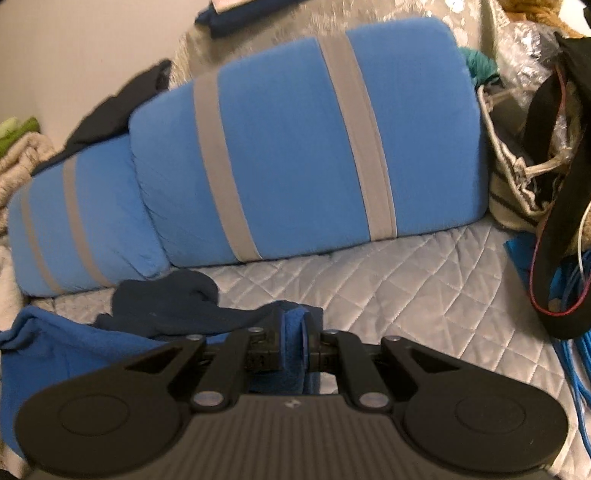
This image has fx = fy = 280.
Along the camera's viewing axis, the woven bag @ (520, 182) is two hundred seventy-eight millimetres out.
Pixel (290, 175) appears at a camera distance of three hundred eighty-three millimetres.
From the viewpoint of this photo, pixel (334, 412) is fifty-one millimetres away.
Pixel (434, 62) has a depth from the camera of two hundred ninety-five millimetres.
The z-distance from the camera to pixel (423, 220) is three hundred eighty millimetres.
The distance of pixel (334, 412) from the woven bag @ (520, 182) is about three hundred eighty-three millimetres.
